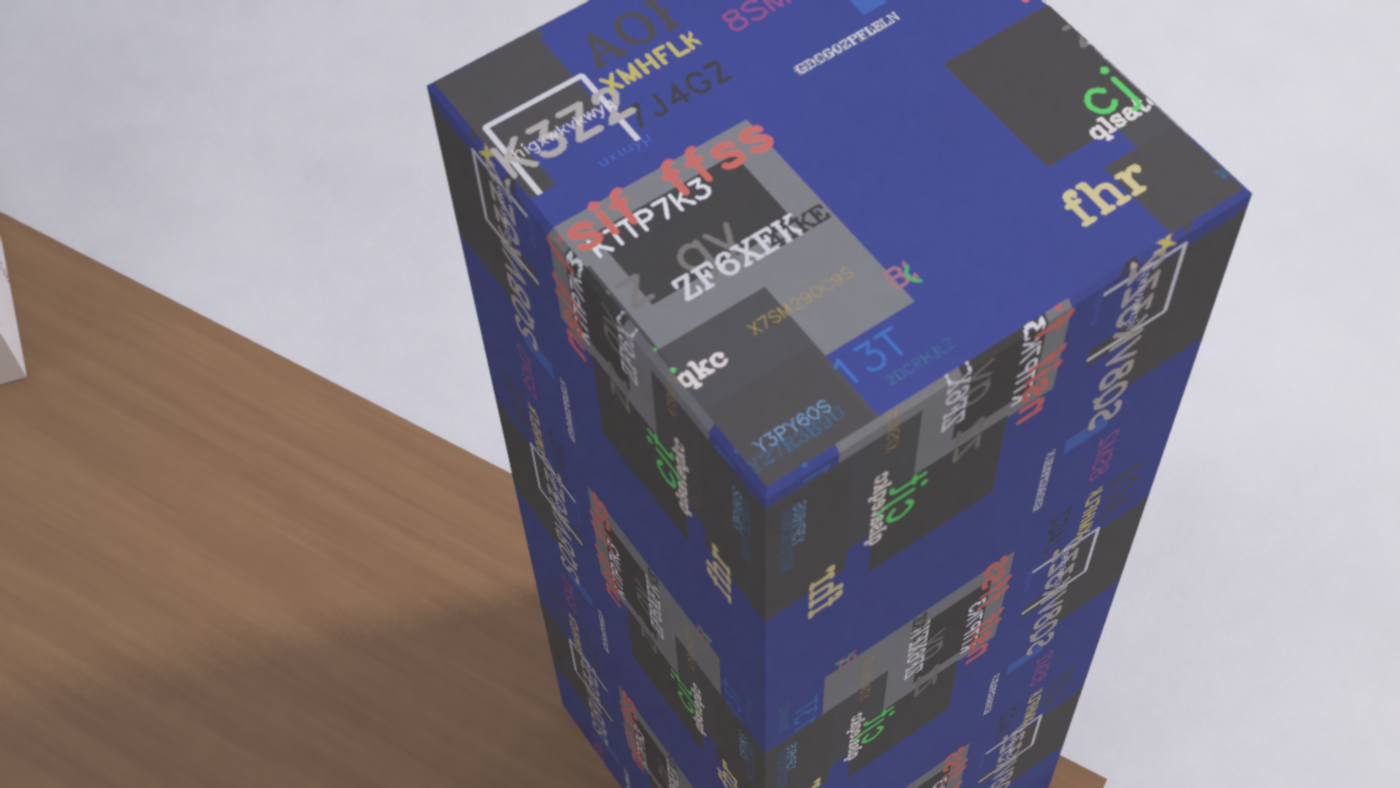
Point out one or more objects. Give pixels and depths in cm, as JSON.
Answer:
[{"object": "box", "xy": [829, 370], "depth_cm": 21.9}]

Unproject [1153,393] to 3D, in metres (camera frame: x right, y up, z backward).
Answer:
(0.060, 0.000, -0.261)

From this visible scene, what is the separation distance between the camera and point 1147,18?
19.92 inches

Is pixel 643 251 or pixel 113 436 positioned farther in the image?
pixel 113 436

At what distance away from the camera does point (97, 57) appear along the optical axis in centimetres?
50.9

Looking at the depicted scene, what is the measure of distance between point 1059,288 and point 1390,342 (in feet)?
0.84

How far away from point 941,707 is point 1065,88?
0.11 metres

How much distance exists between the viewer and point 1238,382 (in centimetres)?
44.7

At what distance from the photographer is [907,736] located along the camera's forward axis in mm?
309

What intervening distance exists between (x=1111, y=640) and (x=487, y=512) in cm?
13.7

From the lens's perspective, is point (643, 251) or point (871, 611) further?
point (871, 611)

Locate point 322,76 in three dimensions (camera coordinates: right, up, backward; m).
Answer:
(-0.096, 0.081, -0.503)

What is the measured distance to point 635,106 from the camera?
0.24m

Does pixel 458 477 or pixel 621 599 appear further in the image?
pixel 458 477

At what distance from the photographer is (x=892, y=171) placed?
0.23m

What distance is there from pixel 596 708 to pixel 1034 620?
0.10 m

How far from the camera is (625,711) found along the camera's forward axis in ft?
1.15

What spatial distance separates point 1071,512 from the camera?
0.908 ft
